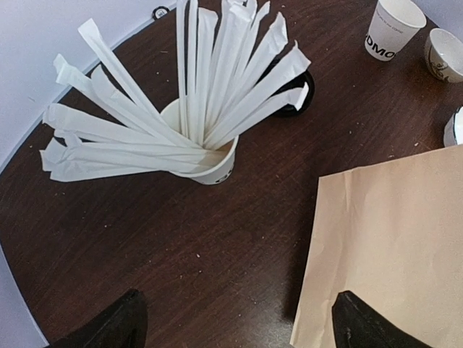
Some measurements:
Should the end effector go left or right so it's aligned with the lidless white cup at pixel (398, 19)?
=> right
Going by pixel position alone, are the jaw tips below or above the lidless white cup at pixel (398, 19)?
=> below
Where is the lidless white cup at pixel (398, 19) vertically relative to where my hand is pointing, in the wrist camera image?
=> 20.0 centimetres up
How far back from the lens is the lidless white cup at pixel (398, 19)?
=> 25.1 centimetres
